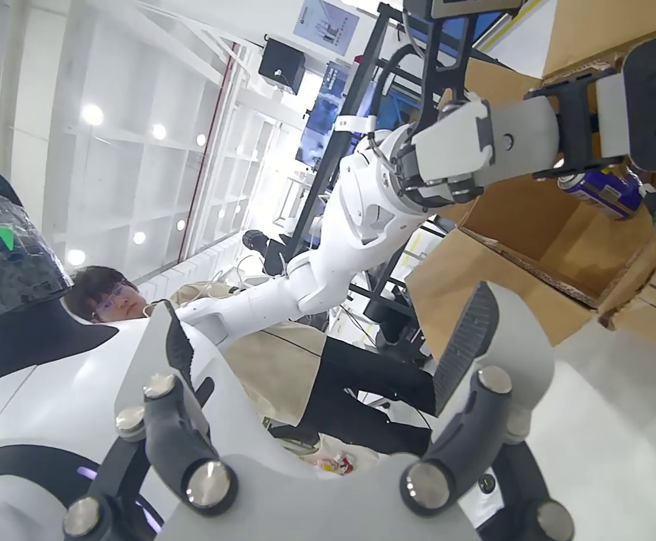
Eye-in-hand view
<question>Checking: how far is the point at [173, 340] from the blue can at [603, 194]? Answer in a sentence.</question>
<answer>Taking depth into account, the point at [173, 340] and the blue can at [603, 194] are 450mm apart.</answer>
<question>I need to know: is the blue can at [603, 194] over 200mm from the camera? Answer yes or no.</question>
<answer>yes</answer>
<question>What is the depth value of the point at [587, 331]? Answer in a sentence.</question>
<answer>The depth at the point at [587, 331] is 352mm.</answer>
<question>How far is the point at [328, 45] from me, looking through this camera? Answer in a sentence.</question>
<answer>Relative to the camera, the point at [328, 45] sits at a depth of 2995mm.</answer>
<question>From this vantage point, how far off is the point at [45, 48]? Answer in a sentence.</question>
<answer>From the lens, the point at [45, 48] is about 2333mm away.</answer>
<question>560mm — is the point at [285, 379] closer than that to the camera? Answer yes or no.</question>
<answer>no</answer>
